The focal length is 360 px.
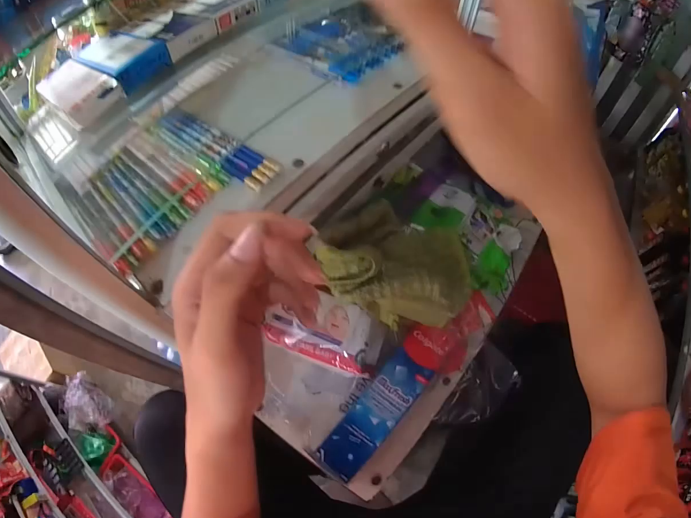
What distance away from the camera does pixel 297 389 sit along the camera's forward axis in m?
0.406

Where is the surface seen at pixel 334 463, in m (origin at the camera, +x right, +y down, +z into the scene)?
(-0.011, 0.217, 0.333)

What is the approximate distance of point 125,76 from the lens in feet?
0.983

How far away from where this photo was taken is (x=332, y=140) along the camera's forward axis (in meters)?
0.332

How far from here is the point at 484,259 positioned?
46.5 centimetres

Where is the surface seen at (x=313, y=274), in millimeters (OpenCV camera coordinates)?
(-16, 8, 178)

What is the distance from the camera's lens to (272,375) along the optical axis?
409 millimetres

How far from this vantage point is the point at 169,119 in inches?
12.95

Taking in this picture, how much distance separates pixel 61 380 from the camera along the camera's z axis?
951 millimetres

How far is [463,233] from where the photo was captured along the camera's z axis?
46.0 centimetres

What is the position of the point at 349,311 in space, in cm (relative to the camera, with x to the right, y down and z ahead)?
(0.4, 6.2, 42.2)

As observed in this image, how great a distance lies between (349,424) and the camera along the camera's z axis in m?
0.353

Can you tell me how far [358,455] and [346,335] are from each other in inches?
5.59
